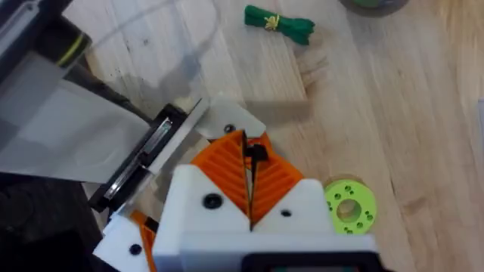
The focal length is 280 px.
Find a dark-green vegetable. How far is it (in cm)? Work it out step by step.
Pixel: (279, 23)
Endpoints: (244, 17), (311, 33)
Span in pixels = √((311 − 244)² + (33 − 17)²) = 69 px
Actual span ≈ 9.5 cm
Depth = focal length × actual span / span in pixels = 280 × 9.5 / 69 = 38.6 cm
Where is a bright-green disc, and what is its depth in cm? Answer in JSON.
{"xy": [349, 205], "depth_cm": 42.7}
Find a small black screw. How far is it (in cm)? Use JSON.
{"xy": [256, 152], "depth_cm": 18.0}
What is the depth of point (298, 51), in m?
0.41
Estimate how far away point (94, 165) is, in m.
0.19
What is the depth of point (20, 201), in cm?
123.1
